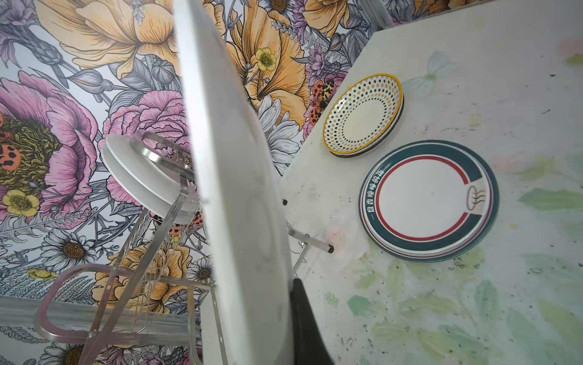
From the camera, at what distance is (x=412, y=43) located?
0.536 m

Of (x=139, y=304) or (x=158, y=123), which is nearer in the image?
(x=158, y=123)

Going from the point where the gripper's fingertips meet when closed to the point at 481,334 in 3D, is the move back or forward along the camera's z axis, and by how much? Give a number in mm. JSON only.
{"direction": "forward", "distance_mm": 156}

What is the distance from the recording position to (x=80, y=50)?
43.7cm

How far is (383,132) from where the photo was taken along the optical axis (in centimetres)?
41.3

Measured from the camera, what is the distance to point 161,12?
0.472 metres

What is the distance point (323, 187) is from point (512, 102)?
0.371m

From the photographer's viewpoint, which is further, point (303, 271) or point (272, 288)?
point (303, 271)

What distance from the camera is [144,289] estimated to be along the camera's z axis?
66.1 centimetres

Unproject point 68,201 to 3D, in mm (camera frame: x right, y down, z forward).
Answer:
(-536, 59, 510)

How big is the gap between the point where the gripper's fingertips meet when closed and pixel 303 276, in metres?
0.421

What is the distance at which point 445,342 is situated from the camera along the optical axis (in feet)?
0.880

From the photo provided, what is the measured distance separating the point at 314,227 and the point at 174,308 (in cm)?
60.7

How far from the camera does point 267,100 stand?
0.634 meters

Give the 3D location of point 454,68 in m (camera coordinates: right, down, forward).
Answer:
(0.351, -0.206, 0.421)

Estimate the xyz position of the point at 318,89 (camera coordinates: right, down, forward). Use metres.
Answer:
(0.114, -0.274, 0.694)

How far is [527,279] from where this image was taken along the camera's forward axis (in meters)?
0.241

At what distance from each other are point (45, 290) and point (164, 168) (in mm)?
590

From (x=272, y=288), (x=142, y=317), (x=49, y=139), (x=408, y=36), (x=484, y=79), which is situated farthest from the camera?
(x=142, y=317)

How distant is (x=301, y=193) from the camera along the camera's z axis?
61.3 cm

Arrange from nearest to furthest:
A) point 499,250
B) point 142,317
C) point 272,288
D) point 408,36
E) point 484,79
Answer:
1. point 272,288
2. point 499,250
3. point 484,79
4. point 408,36
5. point 142,317

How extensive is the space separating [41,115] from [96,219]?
254 millimetres

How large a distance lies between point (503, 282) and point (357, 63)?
636 millimetres

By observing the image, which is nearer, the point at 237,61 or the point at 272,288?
the point at 272,288

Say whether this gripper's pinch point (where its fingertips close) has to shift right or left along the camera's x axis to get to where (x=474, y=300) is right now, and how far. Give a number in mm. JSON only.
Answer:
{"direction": "right", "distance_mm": 247}

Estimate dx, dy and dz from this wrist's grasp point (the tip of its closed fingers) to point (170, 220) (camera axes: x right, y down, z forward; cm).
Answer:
(-15.1, 0.4, 17.9)

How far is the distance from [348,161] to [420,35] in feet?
1.159
